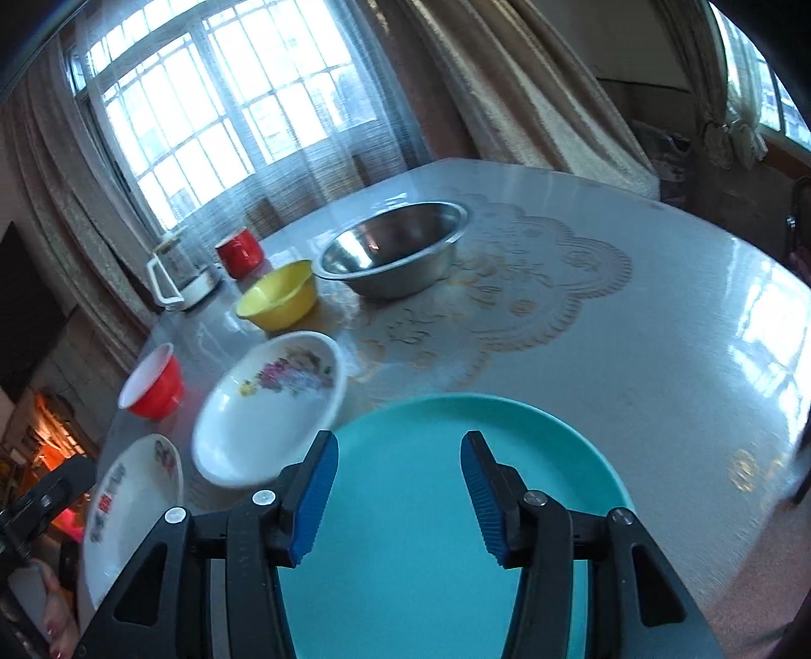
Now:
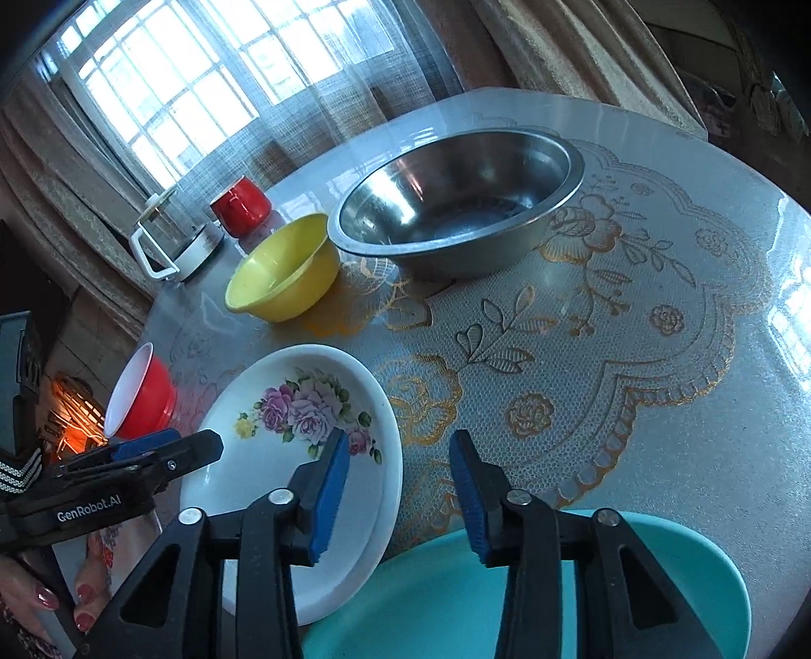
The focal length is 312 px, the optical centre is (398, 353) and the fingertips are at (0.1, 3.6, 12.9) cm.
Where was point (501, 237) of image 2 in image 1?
[416, 265]
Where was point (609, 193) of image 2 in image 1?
[506, 239]
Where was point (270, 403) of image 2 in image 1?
[267, 373]
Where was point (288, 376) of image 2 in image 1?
[280, 355]
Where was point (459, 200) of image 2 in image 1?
[401, 252]
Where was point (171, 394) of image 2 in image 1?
[179, 385]
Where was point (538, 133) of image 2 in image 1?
[451, 201]
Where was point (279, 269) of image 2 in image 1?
[275, 293]
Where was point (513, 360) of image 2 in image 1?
[416, 337]
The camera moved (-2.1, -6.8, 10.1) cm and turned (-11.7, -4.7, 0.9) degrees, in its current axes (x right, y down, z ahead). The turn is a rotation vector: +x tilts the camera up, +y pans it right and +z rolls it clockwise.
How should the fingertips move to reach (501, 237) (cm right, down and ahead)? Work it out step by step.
In image 1: (416, 265)
Lens distortion: too large to triangulate
Depth ≈ 13.1 cm
Right of the camera ≈ 4.7 cm
Down from the camera ≈ -5.3 cm
Offset = (right, down, depth) − fingertips = (4.7, -5.3, 13.1) − (0.1, 3.6, 12.9) = (4.6, -8.9, 0.2) cm
Between the fingers? no
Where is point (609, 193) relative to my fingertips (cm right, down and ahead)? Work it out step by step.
In image 1: (506, 239)
Lens distortion: too large to triangulate
Depth ≈ 18.1 cm
Right of the camera ≈ 16.7 cm
Down from the camera ≈ -12.7 cm
Offset = (right, down, depth) − fingertips = (16.7, -12.7, 18.1) − (0.1, 3.6, 12.9) = (16.6, -16.3, 5.2) cm
Between the fingers? no
